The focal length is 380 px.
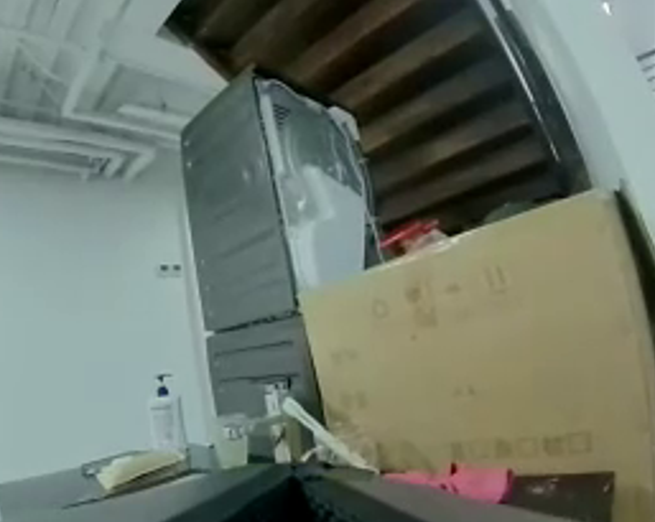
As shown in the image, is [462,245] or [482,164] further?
[482,164]

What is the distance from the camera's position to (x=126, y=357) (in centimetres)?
238.8

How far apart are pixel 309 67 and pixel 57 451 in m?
2.687

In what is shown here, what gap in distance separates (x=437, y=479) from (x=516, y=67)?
6.044 feet

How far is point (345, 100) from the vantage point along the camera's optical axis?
1.996m

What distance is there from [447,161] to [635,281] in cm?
191.8

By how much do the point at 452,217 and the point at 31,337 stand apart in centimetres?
283.0

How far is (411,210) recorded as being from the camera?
2.476 metres

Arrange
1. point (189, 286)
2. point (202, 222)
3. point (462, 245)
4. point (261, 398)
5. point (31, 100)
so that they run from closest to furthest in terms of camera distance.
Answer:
point (462, 245) → point (261, 398) → point (202, 222) → point (31, 100) → point (189, 286)

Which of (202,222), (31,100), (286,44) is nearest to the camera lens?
(202,222)

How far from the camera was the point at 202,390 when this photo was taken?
8.965 ft

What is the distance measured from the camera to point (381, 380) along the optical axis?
59.2 centimetres

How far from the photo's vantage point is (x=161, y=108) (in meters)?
2.275

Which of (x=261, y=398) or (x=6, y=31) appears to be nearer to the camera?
(x=261, y=398)

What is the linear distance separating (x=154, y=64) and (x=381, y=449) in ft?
6.861

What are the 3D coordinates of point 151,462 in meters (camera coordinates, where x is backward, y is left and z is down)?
(-0.719, 0.375, 0.437)

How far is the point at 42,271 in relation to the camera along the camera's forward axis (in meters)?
2.126

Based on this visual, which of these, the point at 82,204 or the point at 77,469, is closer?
the point at 77,469

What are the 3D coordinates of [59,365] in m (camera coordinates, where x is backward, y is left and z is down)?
(-2.054, 1.688, 0.659)

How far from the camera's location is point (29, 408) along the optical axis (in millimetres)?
1842

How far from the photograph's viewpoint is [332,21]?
1.730 metres

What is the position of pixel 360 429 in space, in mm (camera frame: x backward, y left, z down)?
(-620, -59, 284)

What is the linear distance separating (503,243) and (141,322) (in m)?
2.633
